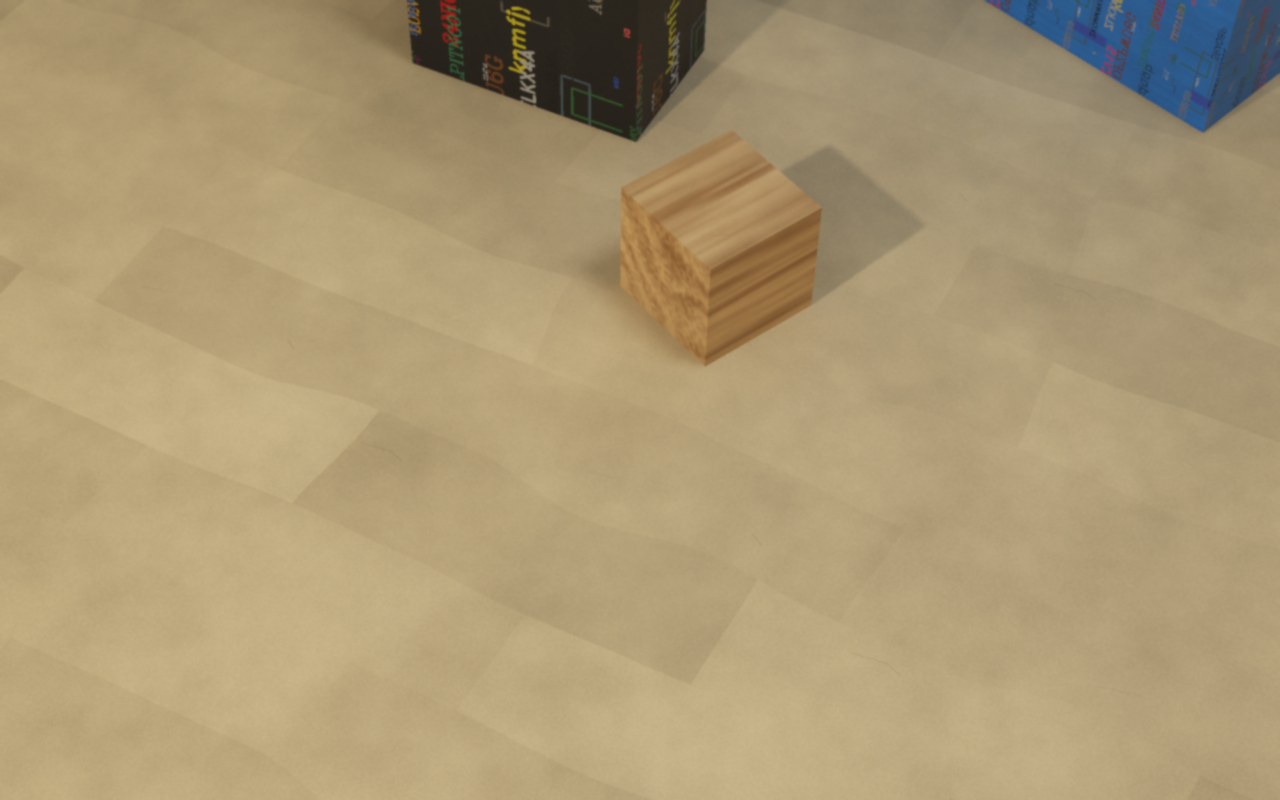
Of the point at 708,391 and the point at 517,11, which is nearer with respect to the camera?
the point at 708,391

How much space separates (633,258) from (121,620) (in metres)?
0.222

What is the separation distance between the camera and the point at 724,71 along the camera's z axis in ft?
2.876

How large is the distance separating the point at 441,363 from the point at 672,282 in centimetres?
8.8

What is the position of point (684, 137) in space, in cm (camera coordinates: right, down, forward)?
(1.8, -10.4, 85.1)

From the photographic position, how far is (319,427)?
75.1 centimetres

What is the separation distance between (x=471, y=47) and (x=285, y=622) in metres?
0.267

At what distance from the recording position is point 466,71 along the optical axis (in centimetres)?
86.4

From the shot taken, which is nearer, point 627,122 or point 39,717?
point 39,717

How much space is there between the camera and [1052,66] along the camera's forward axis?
88.2 cm

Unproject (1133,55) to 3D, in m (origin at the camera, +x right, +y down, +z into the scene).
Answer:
(0.198, -0.138, 0.861)

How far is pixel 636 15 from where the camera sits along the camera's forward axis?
799 millimetres

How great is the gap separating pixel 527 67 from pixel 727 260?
15.6 cm

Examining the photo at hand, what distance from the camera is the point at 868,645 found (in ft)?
2.281

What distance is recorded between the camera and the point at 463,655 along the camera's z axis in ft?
2.265

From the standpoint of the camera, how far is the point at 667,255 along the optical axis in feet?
2.477
